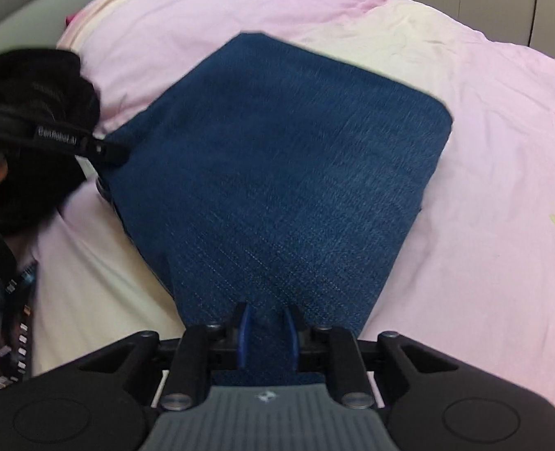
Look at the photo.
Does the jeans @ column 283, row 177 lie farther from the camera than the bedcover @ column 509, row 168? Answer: No
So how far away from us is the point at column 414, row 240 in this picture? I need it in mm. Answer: Roughly 227 mm
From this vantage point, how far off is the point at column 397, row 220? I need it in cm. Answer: Roughly 19.3 cm
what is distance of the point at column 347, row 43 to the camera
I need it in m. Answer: Roughly 0.440 m
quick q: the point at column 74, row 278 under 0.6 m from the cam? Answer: Yes
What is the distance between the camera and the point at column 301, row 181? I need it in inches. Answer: Roughly 8.0 in
